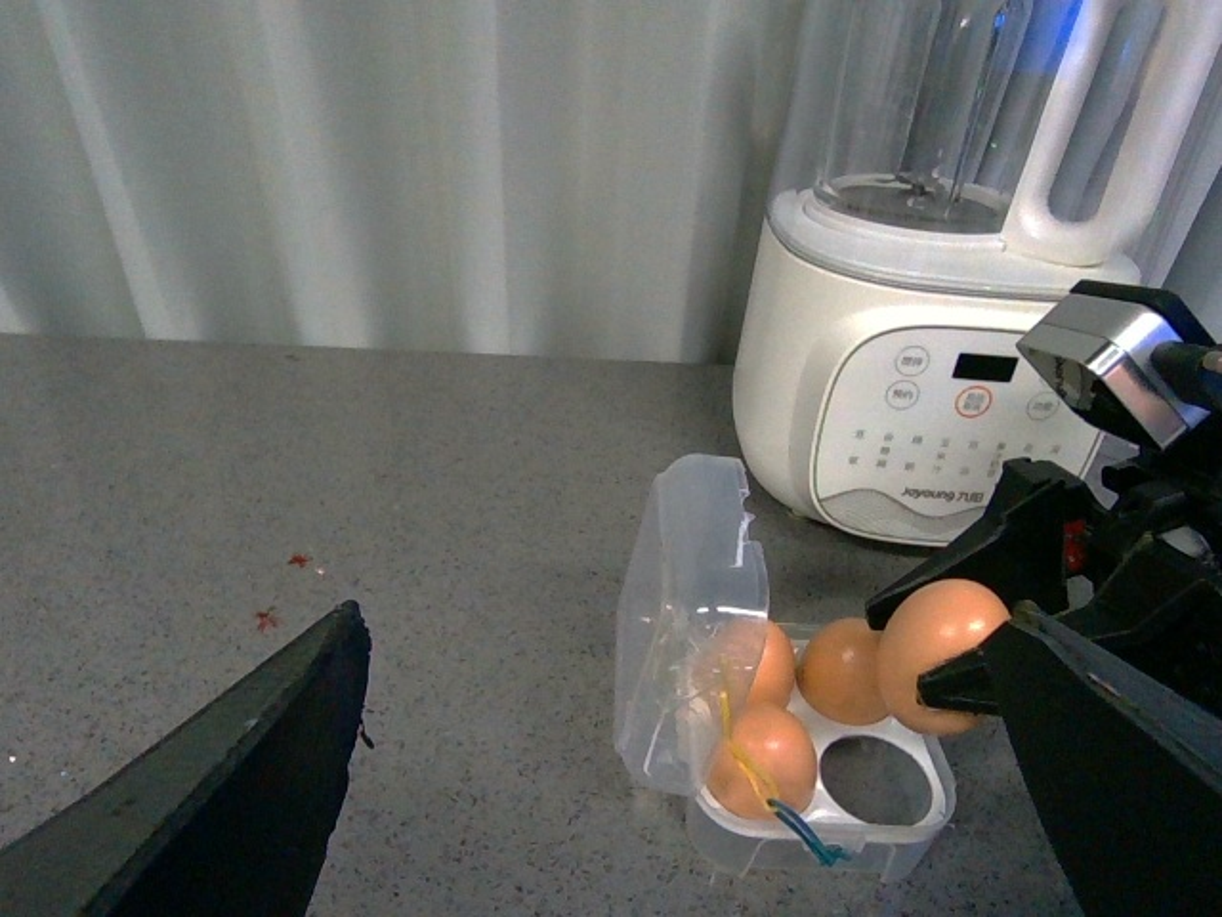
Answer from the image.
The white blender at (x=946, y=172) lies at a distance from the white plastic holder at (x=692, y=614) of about 14.9 inches.
